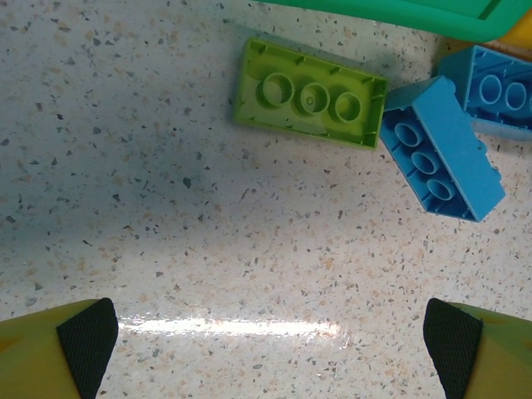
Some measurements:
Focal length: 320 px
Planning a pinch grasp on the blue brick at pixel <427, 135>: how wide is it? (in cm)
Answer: About 3.6 cm.
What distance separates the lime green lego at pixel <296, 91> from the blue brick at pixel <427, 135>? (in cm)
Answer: 5.6 cm
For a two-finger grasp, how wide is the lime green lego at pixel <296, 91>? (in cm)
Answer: Close to 3.0 cm.
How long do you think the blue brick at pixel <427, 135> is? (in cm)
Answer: I'd say 6.7 cm.
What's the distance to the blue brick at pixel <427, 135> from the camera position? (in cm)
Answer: Estimated at 12.9 cm.
